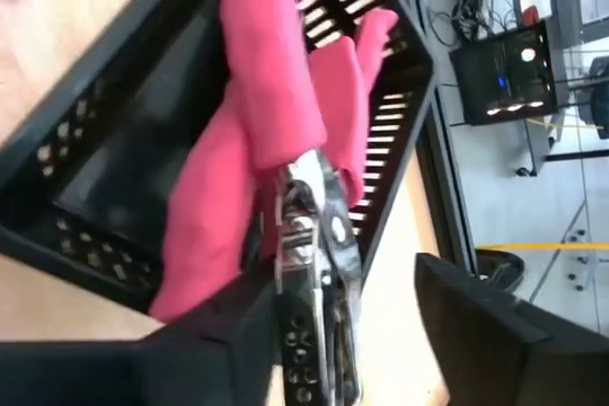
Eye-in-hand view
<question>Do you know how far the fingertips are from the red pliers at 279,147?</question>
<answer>The gap is 42 millimetres.</answer>
